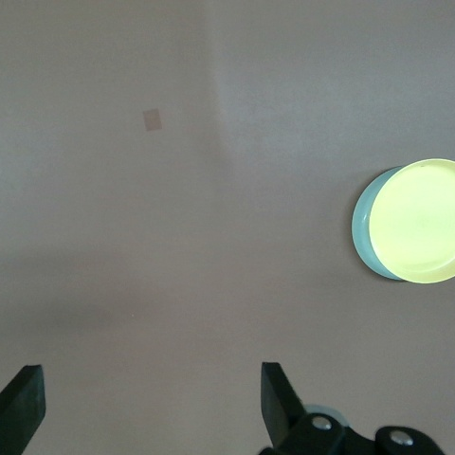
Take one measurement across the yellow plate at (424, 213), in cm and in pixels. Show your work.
Physical size ≈ 18.4 cm
Opposite edges: (423, 161), (423, 282)
Apparent size = 282 − 161 = 121 px
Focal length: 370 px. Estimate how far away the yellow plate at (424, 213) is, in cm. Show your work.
Distance from the camera = focal length × physical size ÷ apparent size = 370 × 18.4 ÷ 121 = 56.3 cm
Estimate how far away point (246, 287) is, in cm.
58.3
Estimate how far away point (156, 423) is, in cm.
61.4
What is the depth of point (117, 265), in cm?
57.6
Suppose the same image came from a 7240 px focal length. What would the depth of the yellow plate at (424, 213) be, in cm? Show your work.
Distance from the camera = focal length × physical size ÷ apparent size = 7240 × 18.4 ÷ 121 = 1101.0 cm
